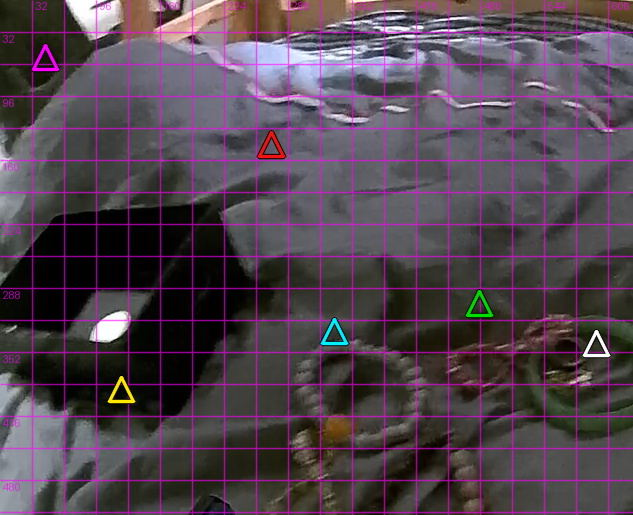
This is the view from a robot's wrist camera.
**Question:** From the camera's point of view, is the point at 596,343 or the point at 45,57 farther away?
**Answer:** Looks like the point at 45,57.

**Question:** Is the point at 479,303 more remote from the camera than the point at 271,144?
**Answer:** no

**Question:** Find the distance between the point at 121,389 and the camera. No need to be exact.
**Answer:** About 12 inches from the camera.

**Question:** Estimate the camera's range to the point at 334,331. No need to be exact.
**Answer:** It's 12 inches away.

